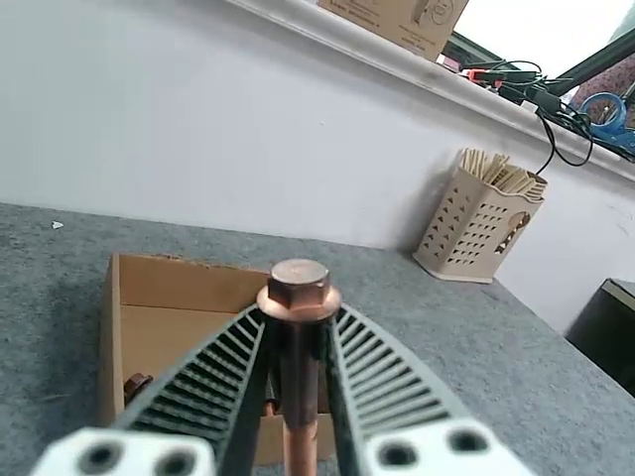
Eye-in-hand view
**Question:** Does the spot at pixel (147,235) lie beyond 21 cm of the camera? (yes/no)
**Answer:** yes

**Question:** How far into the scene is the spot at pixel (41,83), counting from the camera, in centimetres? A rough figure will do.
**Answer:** ~39 cm

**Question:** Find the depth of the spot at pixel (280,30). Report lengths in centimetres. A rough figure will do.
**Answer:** ~46 cm

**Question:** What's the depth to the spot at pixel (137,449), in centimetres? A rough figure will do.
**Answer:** ~7 cm

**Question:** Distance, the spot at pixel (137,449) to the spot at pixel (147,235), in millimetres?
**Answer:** ~428 mm

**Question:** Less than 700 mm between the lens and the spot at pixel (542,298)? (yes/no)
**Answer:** no

